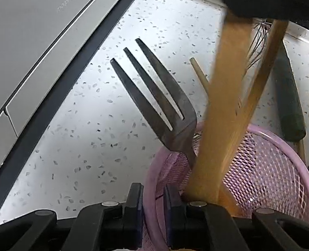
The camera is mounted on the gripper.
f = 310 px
From the look of it, the metal serving fork at (155, 94) is 277 millimeters from the camera.
In this image, the depth of the speckled desk at (82, 132) is roughly 244 millimeters.
Comparing how far point (34, 60) and the dark green handle at (289, 99) are from the camera, the farther is the dark green handle at (289, 99).
The distance from the camera to point (174, 37) exceeds that to point (40, 195) by 111 millimeters.
In the real scene, the dark green handle at (289, 99) and the speckled desk at (82, 132) are separated by 199 millimeters, point to point.
Of point (71, 148) and point (290, 41), the one in front from the camera's view is point (71, 148).
The distance between the lens and point (88, 43) is 293 millimeters.
Point (139, 142) appears at a camera distance of 249 millimeters.
